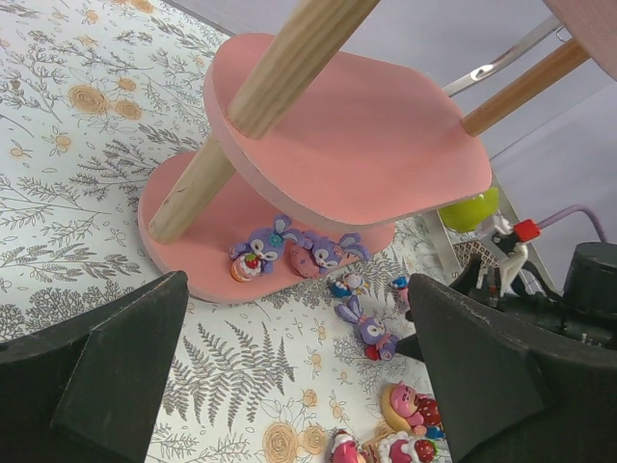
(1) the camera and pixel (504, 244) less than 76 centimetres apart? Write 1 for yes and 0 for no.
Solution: 1
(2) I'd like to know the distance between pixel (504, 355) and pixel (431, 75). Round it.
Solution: Around 86 centimetres
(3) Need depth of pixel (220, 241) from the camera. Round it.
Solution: Around 39 centimetres
